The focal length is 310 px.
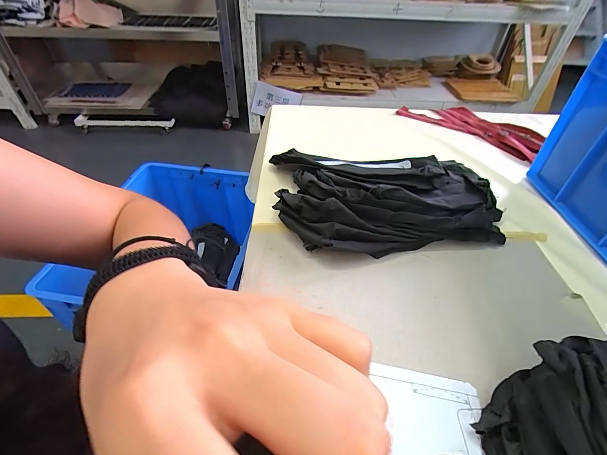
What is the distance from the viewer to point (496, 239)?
0.383 meters

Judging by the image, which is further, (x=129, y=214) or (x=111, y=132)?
(x=111, y=132)

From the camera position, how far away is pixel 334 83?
2169 mm

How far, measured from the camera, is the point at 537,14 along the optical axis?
192.6cm

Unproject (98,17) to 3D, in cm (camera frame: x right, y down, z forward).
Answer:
(-115.5, -118.4, 174.2)

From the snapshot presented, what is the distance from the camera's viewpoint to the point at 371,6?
69.42 inches

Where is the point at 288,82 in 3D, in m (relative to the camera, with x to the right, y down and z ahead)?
(-0.097, -0.945, 2.016)

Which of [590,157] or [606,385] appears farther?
[590,157]

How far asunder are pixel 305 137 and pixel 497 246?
1.814 feet

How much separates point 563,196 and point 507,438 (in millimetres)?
381

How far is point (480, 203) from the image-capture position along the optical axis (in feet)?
1.241

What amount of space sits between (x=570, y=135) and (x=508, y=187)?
10.5cm

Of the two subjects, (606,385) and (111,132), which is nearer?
(606,385)

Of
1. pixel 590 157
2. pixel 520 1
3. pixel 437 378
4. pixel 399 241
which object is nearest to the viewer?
pixel 437 378

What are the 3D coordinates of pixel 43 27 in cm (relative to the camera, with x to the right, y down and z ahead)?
(-146.2, -112.6, 174.1)

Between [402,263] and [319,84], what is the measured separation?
6.790 ft

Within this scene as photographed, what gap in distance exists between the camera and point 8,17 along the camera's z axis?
174.4cm

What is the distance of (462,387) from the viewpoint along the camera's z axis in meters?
0.261

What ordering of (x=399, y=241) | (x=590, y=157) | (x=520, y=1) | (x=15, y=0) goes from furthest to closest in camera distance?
(x=520, y=1) → (x=15, y=0) → (x=590, y=157) → (x=399, y=241)

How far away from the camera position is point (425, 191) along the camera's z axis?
0.403 m

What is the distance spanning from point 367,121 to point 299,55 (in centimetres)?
168.9

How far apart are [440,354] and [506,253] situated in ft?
0.594

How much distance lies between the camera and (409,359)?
278 mm
